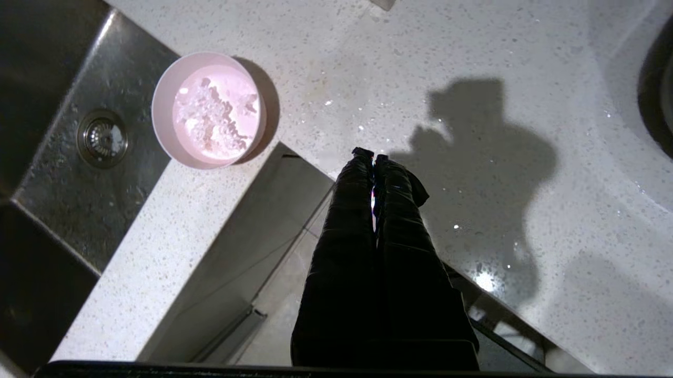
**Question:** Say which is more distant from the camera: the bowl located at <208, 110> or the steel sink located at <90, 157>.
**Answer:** Seen from the camera, of the bowl located at <208, 110> and the steel sink located at <90, 157> the further one is the steel sink.

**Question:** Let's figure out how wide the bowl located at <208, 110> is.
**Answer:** From the image, the width of the bowl located at <208, 110> is estimated at 11.9cm.

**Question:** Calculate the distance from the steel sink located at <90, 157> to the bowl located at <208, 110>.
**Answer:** The real-world distance between the steel sink located at <90, 157> and the bowl located at <208, 110> is approximately 47.2cm.

